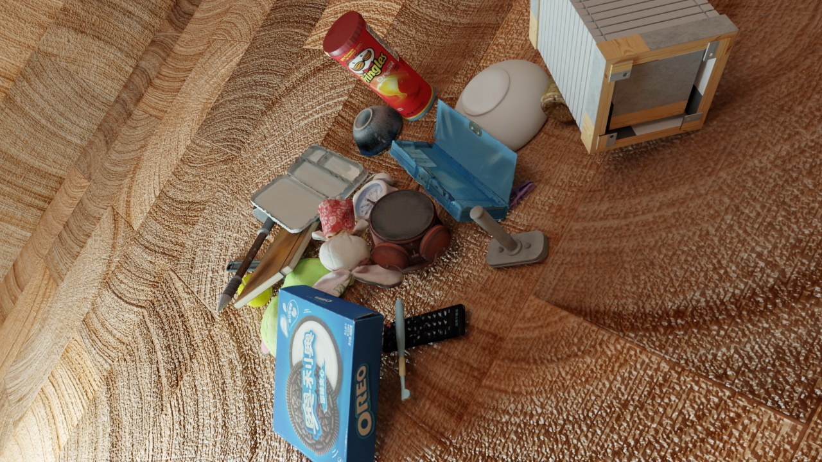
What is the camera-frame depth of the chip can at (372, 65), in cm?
105.1
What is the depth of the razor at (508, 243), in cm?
78.7
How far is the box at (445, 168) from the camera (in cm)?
90.2
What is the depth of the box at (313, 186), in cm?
113.0
